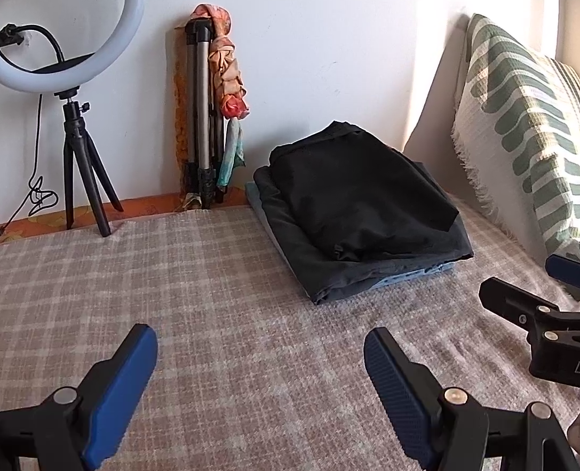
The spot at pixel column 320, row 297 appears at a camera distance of 33 cm.
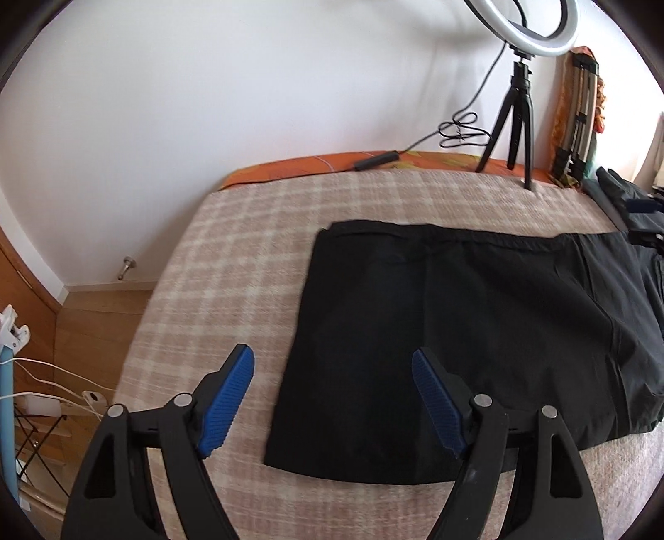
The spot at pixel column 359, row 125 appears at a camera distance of 37 cm.
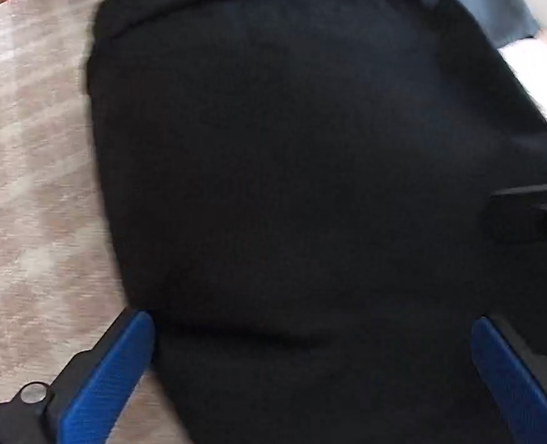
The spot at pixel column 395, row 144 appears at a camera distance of 13 cm.
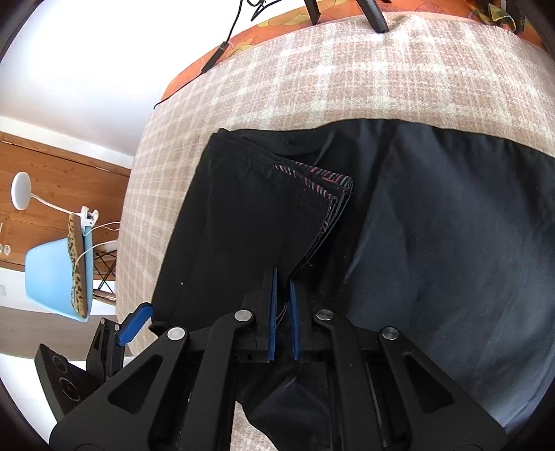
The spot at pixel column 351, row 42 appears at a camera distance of 13 cm.
